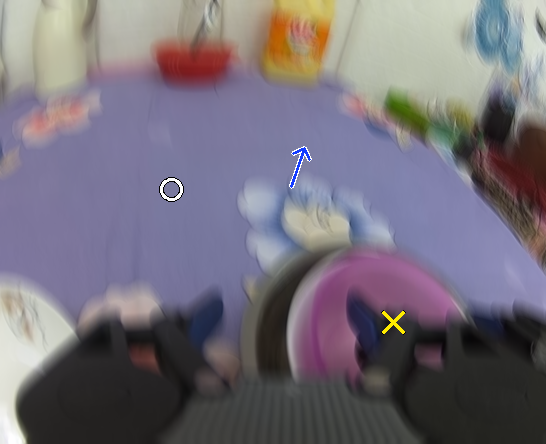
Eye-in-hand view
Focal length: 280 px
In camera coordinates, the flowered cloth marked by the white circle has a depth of 24.9cm.
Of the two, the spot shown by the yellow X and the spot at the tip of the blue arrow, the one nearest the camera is the spot shown by the yellow X.
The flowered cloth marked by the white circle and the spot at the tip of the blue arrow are 17.8cm apart.
